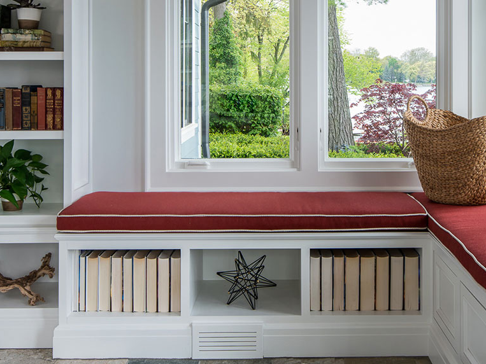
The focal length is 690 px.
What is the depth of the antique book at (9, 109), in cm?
326.8
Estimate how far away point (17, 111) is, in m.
3.268
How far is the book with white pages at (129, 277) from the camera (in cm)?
312.1
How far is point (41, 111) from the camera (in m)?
3.254
